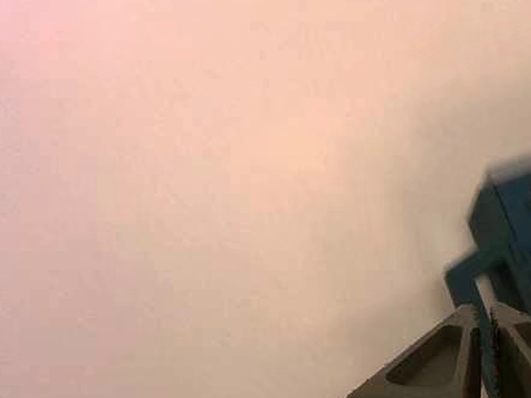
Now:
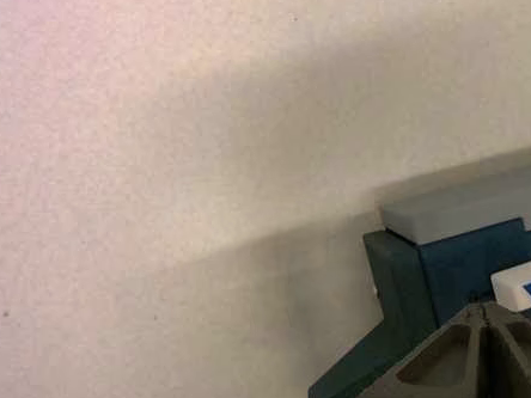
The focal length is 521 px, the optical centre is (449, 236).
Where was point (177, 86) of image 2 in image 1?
[362, 156]
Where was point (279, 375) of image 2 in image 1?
[426, 314]
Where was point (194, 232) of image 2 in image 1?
[374, 230]
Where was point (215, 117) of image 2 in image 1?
[382, 169]
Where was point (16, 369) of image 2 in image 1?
[284, 312]
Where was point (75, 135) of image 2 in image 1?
[314, 185]
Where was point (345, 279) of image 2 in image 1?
[461, 252]
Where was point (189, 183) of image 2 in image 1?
[370, 204]
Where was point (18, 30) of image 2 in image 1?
[290, 140]
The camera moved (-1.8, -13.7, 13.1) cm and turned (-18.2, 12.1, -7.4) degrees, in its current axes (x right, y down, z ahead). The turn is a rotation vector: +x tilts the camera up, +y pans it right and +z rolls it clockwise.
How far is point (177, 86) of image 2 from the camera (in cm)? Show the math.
Same point in image 1: (362, 156)
Lens distortion: small
Without the rotation = (362, 156) rotated by (18.2, -12.1, 7.4) degrees = (250, -62)
Disparity in y = -62 - 86 = -148 px
Pixels from centre = -62 - 236 = -298 px
Depth = (focal length * move down - pixels from centre * move ahead) / disparity = (521 * (-13.7) - (-298) * 13.1) / (-148) = (-7137.7 - (-3903.8)) / (-148) = -3233.9 / (-148) = 21.9 cm
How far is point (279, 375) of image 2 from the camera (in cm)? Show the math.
Same point in image 1: (426, 314)
Lens distortion: small
Without the rotation = (426, 314) rotated by (18.2, -12.1, 7.4) degrees = (313, 136)
Disparity in y = 136 - 375 = -239 px
Pixels from centre = 136 - 236 = -100 px
Depth = (focal length * move down - pixels from centre * move ahead) / disparity = (521 * (-13.7) - (-100) * 13.1) / (-239) = (-7137.7 - (-1310)) / (-239) = -5827.7 / (-239) = 24.4 cm
